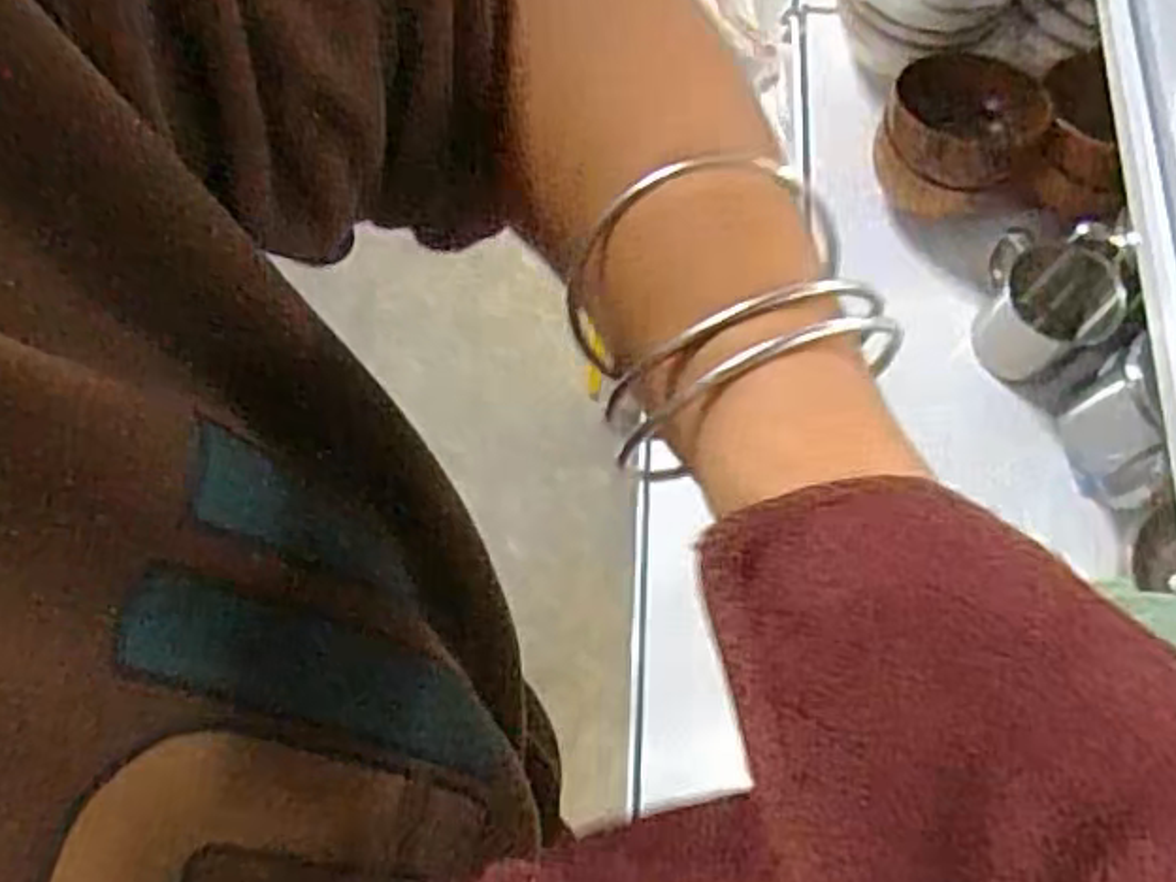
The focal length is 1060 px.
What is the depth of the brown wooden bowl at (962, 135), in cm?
72.7
